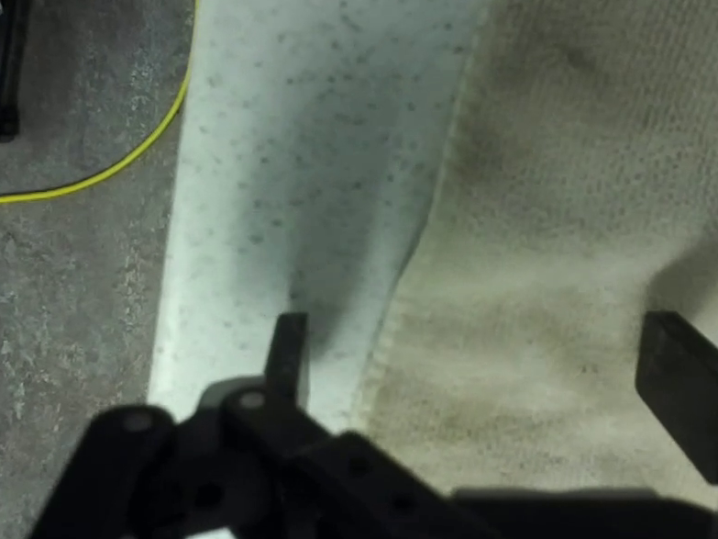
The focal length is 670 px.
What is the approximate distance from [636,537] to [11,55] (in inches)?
37.83

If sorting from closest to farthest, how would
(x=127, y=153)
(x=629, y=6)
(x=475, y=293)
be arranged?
(x=629, y=6) < (x=475, y=293) < (x=127, y=153)

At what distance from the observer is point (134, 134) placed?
92.0cm

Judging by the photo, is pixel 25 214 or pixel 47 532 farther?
pixel 25 214

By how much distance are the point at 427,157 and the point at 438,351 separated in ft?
0.165

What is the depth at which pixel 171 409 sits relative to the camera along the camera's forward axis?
174 millimetres

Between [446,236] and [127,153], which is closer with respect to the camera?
[446,236]

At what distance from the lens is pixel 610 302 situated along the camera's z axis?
165 mm

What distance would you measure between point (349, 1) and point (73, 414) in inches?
41.04

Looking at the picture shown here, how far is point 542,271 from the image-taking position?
0.165m

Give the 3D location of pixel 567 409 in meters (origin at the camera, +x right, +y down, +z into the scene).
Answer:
(0.055, 0.037, 0.179)

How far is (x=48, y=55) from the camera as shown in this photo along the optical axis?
2.878ft

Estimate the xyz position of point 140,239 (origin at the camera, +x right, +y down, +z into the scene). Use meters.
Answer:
(-0.310, -0.043, 0.947)

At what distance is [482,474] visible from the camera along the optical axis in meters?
0.186

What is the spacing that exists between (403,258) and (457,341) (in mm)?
26

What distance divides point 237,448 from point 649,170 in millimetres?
109

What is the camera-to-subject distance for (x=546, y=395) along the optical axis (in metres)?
0.178

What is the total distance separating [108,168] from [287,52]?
33.71 inches

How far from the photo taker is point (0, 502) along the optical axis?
3.584 ft

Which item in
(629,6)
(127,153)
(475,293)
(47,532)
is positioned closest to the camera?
(47,532)

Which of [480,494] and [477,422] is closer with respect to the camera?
[480,494]

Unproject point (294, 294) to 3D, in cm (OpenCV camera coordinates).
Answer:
(-1.6, 0.6, 16.5)

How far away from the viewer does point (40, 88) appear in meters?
0.892
